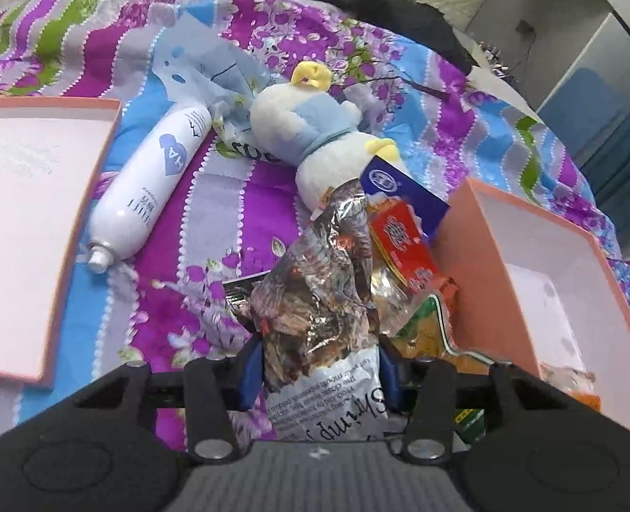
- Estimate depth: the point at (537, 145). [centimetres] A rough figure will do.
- 71cm
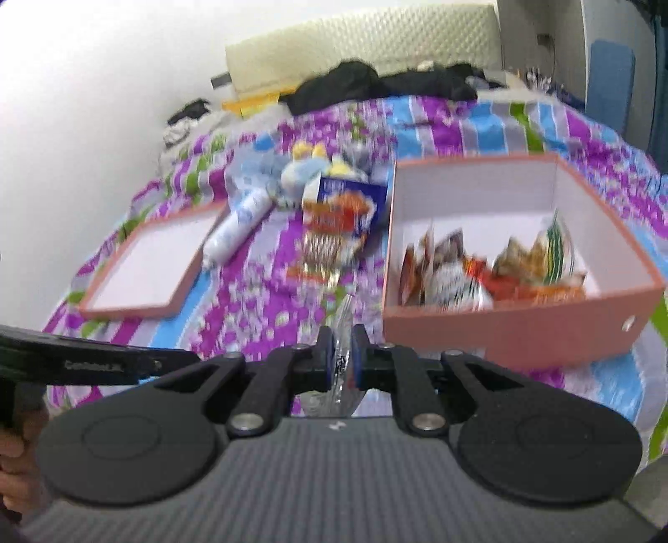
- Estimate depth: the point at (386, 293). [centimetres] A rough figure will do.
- 28cm
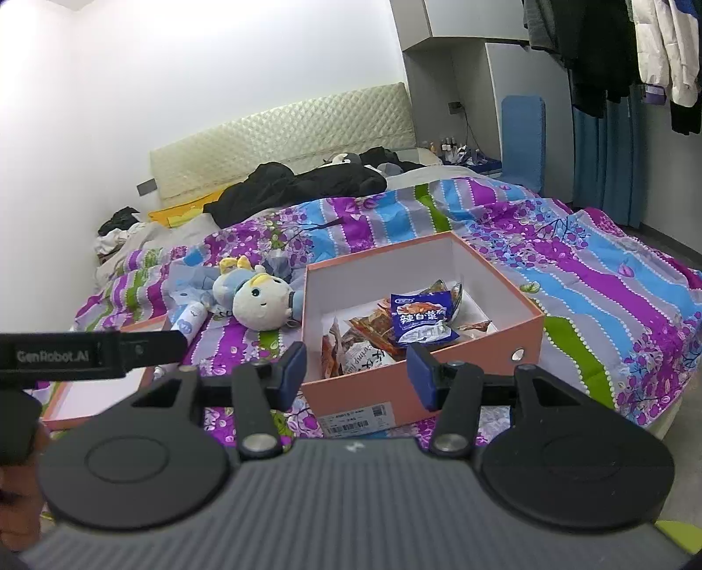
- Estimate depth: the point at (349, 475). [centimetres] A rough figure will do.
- 5cm
